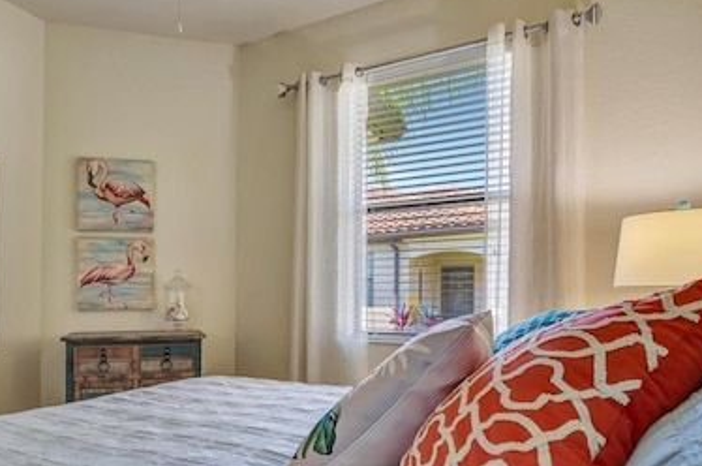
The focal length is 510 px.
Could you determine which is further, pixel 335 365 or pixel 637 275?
pixel 335 365

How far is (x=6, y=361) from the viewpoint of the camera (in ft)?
8.89

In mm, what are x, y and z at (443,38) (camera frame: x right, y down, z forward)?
(476, -1039, 3034)

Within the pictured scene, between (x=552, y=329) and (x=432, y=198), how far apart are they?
2.25 meters

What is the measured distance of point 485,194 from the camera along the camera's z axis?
2766 millimetres

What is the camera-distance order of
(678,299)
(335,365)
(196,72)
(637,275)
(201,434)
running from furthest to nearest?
(196,72) > (335,365) > (637,275) > (201,434) > (678,299)

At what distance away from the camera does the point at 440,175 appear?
3.01 m

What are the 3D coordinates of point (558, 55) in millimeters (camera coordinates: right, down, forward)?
(948, -813, 2692)

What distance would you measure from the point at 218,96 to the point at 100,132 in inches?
32.8

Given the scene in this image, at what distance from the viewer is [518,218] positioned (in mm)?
2659

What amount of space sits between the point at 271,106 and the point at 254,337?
1554 millimetres

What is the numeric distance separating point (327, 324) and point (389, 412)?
7.15 ft

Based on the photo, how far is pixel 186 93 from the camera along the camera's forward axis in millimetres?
3479

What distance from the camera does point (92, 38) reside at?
130 inches

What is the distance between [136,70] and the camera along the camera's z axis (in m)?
3.38

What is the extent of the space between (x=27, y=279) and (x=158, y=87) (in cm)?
153

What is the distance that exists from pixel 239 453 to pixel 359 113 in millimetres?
2388

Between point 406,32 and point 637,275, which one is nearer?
point 637,275

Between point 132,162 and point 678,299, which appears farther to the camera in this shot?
point 132,162

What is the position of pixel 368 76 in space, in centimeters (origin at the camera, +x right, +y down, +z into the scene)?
(8, -90, 318)

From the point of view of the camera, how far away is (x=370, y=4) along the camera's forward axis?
10.6ft

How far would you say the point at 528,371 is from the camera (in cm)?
68

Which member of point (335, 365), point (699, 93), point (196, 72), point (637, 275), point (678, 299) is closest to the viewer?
point (678, 299)
